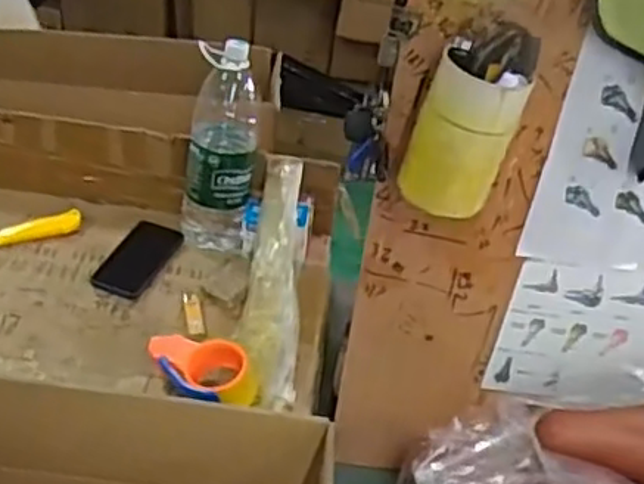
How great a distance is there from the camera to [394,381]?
3.325 feet

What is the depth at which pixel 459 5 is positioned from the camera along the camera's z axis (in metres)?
0.739

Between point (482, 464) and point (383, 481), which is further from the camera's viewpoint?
point (383, 481)

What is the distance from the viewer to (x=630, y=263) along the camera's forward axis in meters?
0.889

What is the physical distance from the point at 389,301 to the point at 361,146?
0.685ft

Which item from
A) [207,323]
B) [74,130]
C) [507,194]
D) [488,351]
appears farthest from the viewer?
[74,130]

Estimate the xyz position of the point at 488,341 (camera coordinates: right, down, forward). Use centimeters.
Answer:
(18.8, 11.3, 95.7)

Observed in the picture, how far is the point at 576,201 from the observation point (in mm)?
847

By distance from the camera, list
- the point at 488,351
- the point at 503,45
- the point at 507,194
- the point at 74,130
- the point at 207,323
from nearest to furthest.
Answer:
the point at 503,45
the point at 507,194
the point at 488,351
the point at 207,323
the point at 74,130

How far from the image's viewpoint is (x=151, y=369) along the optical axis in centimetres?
110.1

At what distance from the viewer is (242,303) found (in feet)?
3.832

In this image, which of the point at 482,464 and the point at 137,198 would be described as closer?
the point at 482,464

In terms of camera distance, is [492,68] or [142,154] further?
[142,154]

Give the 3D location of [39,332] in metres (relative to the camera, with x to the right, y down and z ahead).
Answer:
(-0.379, 0.121, 1.102)

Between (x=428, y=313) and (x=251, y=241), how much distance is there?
1.243 feet

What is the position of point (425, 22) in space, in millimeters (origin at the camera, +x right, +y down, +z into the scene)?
(91, -194, 748)

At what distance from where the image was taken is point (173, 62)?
209.7 centimetres

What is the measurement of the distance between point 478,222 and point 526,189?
59 millimetres

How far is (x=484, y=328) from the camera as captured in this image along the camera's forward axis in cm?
94.9

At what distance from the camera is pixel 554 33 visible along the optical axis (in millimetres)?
752

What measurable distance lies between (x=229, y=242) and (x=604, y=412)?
63.1 centimetres

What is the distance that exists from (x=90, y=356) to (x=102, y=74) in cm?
108.3

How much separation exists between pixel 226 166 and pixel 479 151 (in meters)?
0.565
